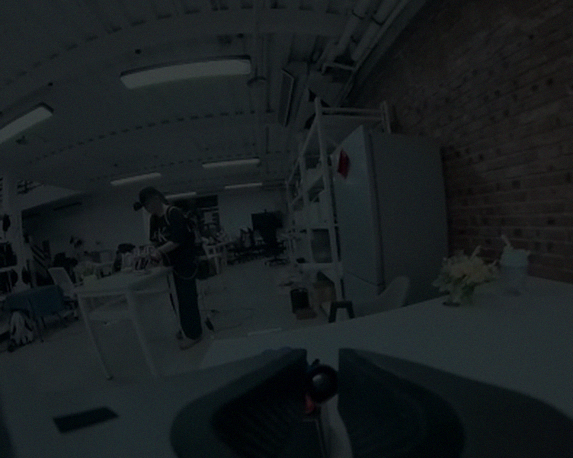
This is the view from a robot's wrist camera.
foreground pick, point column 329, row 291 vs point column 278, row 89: Point column 329, row 291.
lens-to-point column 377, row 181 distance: 105 centimeters.
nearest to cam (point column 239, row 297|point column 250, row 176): Point column 239, row 297.
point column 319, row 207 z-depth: 212 centimeters.
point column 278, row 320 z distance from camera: 238 centimeters.
